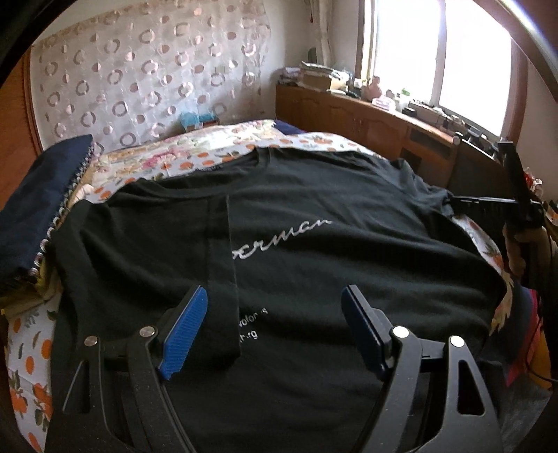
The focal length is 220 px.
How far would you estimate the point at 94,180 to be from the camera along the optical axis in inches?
29.29

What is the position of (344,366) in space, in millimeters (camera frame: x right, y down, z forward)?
(44, 82, 111)

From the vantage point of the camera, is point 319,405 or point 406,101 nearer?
point 319,405

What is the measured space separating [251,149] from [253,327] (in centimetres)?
28.6

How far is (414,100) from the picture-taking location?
3.684ft

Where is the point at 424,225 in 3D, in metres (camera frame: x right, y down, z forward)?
(0.184, -0.012, 0.216)

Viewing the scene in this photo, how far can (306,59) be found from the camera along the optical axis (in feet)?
5.561

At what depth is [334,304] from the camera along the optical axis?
0.474ft

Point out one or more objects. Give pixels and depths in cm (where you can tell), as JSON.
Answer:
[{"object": "wooden cabinet", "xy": [366, 118], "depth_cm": 119.5}, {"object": "black T-shirt", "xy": [314, 223], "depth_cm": 20.4}, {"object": "folded navy garment", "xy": [38, 206]}]

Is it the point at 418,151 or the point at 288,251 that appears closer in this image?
the point at 288,251

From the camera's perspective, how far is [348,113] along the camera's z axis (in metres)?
1.295

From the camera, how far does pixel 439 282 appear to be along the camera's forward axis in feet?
0.507

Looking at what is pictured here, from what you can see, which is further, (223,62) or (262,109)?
(262,109)

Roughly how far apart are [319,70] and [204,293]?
183.4 cm

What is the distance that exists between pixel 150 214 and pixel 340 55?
2126 millimetres

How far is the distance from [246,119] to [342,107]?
0.970m

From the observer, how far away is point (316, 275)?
0.538ft

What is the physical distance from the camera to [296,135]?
42.1cm
